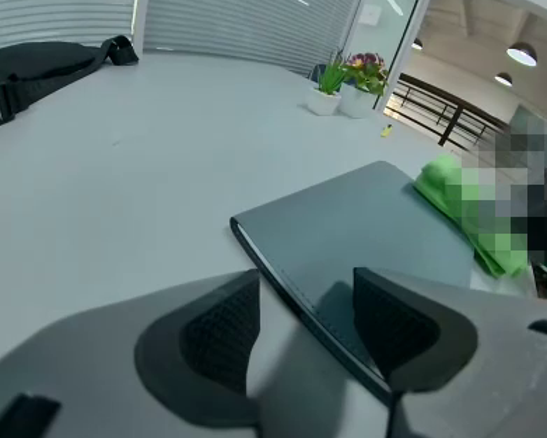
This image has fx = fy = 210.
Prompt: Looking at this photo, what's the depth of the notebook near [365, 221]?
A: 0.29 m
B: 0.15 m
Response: B

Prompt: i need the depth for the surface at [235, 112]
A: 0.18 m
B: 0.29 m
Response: B

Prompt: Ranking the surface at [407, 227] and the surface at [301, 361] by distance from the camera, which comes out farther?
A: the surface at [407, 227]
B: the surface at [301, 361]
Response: A

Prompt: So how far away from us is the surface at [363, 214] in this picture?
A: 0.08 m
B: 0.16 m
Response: B

